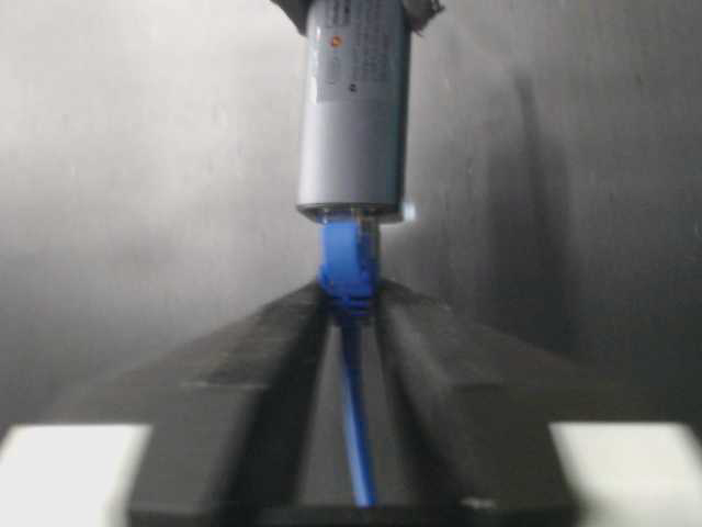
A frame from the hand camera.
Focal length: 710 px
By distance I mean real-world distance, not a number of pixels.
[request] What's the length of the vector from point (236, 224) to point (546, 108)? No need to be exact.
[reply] 113 mm.
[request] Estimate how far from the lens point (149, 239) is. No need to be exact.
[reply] 249 mm.
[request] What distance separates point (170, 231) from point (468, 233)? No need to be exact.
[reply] 103 mm.
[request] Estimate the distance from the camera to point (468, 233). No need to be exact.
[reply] 232 mm.
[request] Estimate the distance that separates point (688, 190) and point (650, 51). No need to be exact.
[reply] 53 mm.
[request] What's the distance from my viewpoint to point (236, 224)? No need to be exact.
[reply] 246 mm.
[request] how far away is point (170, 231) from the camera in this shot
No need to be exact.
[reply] 249 mm.
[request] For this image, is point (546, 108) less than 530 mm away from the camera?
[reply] Yep.
